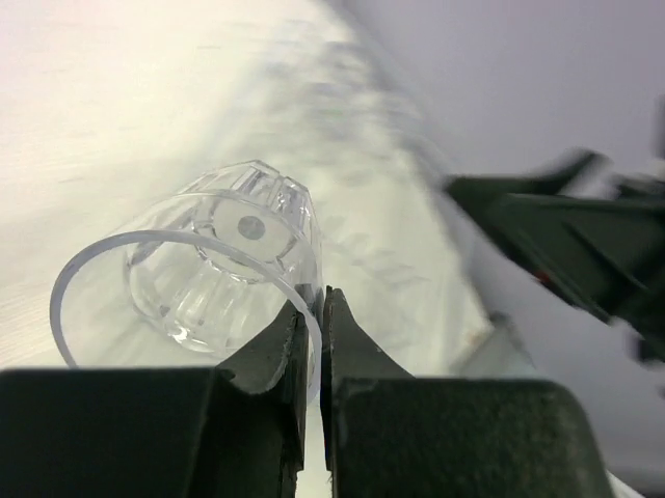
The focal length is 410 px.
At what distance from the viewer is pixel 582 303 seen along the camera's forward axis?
0.21 m

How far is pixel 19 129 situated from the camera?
32.5 cm

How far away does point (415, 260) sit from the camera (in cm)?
58.7

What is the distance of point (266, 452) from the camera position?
64 millimetres

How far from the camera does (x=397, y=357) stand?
0.51 metres

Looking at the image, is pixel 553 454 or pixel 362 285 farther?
pixel 362 285

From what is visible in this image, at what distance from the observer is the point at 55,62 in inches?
14.08

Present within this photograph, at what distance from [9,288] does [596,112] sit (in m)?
0.66

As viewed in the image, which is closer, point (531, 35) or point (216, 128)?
point (216, 128)

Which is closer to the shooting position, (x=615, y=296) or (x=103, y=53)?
(x=615, y=296)

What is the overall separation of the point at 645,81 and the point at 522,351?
0.43m

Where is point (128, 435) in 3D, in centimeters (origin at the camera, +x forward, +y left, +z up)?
(3.1, 1.6, -1.4)

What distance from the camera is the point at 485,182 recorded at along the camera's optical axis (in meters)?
0.29

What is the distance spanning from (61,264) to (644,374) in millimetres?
740

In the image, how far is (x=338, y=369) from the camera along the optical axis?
79 mm

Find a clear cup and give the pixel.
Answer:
(244, 223)

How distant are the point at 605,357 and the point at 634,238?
1.713 feet

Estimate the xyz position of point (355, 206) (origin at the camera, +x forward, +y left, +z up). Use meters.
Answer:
(0.545, -0.023, 0.061)
